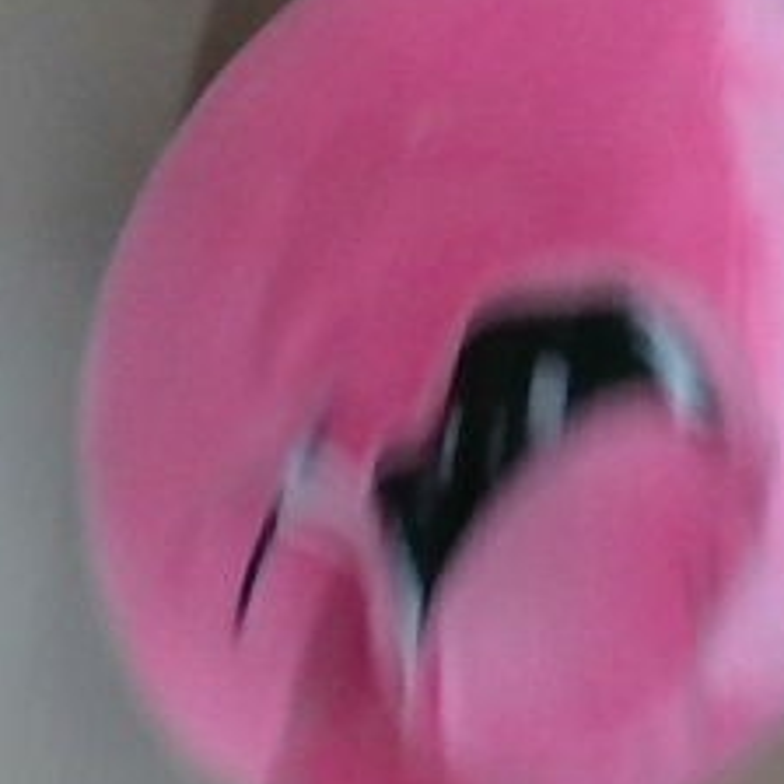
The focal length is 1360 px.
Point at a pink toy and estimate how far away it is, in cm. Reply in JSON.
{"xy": [481, 386], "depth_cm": 16.4}
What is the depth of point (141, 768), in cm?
39.2
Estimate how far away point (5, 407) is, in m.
0.318
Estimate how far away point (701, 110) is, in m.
0.201
